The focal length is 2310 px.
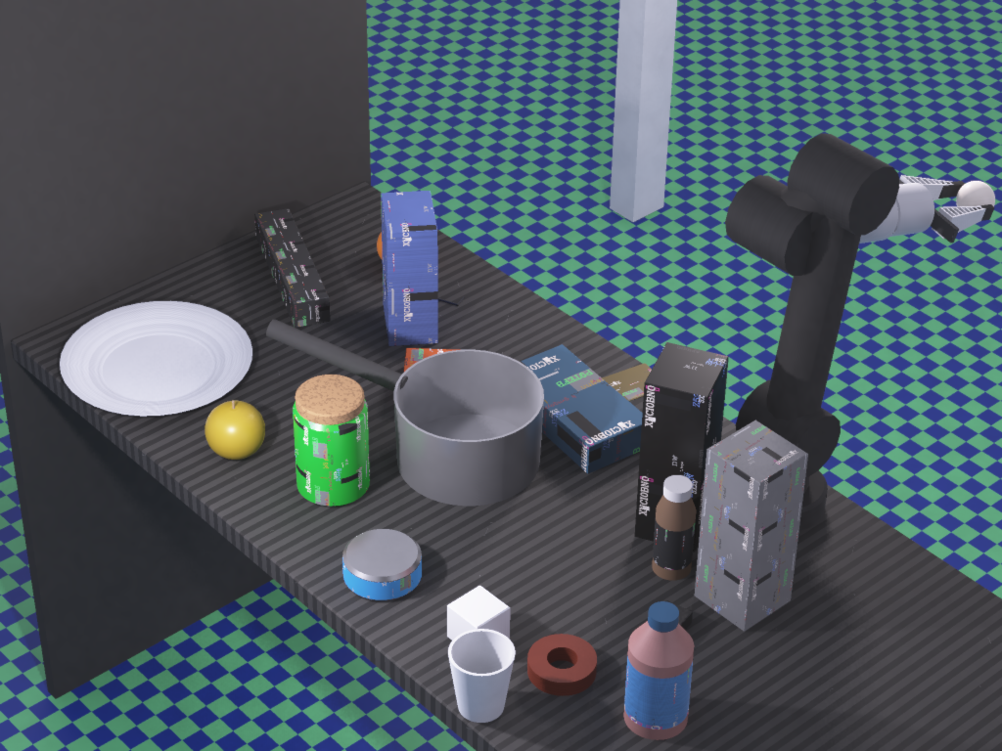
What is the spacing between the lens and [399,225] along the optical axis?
2.748 metres

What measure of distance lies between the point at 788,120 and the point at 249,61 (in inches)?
71.00

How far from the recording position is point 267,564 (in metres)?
2.538

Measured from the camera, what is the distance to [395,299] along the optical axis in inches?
110.03

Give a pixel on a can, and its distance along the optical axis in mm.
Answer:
(382, 564), 2468 mm

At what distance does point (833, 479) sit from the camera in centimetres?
360.7

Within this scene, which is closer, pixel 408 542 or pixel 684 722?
pixel 684 722

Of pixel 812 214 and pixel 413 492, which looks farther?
pixel 413 492

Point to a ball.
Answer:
[975, 195]

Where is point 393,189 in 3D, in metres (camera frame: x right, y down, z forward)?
(-0.197, -0.343, 4.253)

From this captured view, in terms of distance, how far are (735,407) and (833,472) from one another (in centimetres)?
21.6

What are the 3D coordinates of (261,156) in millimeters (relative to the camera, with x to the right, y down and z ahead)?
(-309, -282, 2982)

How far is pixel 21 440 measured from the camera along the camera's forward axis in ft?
9.614

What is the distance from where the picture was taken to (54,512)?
3032 millimetres

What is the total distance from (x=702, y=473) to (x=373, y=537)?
14.25 inches

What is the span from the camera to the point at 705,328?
3922mm

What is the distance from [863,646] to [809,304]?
0.365 metres

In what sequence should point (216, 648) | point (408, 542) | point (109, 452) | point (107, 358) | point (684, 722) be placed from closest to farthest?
point (684, 722) → point (408, 542) → point (107, 358) → point (109, 452) → point (216, 648)

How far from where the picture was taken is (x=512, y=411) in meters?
2.701
